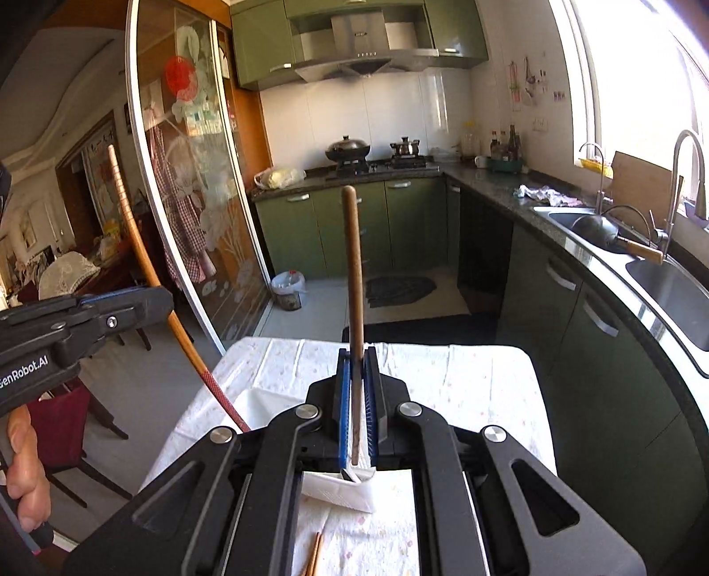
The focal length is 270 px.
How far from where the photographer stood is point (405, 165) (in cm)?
170.2

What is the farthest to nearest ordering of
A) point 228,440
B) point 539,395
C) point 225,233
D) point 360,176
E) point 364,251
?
point 364,251 > point 360,176 > point 225,233 > point 539,395 > point 228,440

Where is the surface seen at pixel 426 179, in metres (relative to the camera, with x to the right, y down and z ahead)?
(0.466, -0.713, 1.570)

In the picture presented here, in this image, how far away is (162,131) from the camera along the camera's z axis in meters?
0.809

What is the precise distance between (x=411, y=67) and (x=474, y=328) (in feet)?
6.130

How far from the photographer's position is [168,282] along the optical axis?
4.694 feet

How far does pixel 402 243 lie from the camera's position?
1.834m

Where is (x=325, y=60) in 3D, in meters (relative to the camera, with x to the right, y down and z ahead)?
(-0.166, -1.464, 1.253)

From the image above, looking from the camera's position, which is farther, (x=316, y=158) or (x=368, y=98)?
(x=316, y=158)

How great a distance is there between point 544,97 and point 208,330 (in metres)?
2.135

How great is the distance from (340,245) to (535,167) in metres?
1.410

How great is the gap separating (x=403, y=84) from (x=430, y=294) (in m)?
1.645

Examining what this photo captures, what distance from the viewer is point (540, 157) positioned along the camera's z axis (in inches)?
46.44

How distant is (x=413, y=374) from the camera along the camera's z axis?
42.1cm

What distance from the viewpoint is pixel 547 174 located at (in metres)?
1.167

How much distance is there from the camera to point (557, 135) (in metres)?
0.961

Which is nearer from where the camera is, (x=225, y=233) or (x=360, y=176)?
(x=225, y=233)

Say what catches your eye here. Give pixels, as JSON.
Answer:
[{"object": "glass door", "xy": [191, 199]}]
